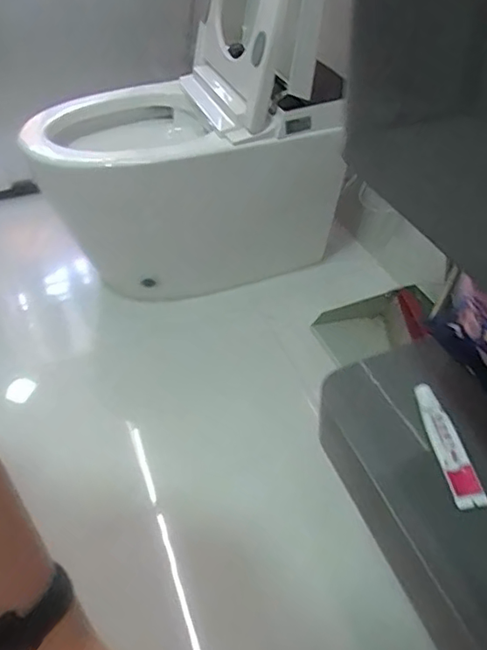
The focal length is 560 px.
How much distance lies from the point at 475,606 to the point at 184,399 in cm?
94.3

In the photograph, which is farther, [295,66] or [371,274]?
[371,274]

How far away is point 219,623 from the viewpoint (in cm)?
118.2

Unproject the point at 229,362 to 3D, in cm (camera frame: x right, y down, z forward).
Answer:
(-2.9, 7.9, 127.4)

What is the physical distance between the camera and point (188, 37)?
180.9 centimetres

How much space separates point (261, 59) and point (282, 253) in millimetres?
433

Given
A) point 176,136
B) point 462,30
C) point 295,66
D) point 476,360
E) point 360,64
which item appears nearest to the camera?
point 462,30

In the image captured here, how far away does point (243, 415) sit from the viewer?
125.9 centimetres

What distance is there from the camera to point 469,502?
514 millimetres

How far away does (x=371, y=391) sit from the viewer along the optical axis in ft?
1.950

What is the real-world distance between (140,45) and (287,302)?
1.272 metres

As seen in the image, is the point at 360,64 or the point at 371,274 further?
the point at 371,274

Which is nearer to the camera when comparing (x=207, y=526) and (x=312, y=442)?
(x=312, y=442)

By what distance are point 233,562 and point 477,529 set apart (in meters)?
0.803

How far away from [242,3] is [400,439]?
40.55 inches

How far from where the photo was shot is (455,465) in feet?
1.763

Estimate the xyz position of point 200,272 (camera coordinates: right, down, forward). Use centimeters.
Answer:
(-9.7, -12.2, 128.2)

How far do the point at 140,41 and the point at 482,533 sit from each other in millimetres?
1959

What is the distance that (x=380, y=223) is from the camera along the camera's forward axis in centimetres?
134.1

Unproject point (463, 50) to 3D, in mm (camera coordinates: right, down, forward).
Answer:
(110, -137, 258)

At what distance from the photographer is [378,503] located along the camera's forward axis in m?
0.534

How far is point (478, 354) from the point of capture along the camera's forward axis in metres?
0.612

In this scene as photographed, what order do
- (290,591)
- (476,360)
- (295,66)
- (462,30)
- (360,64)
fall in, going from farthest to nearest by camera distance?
(290,591) > (295,66) > (476,360) > (360,64) > (462,30)
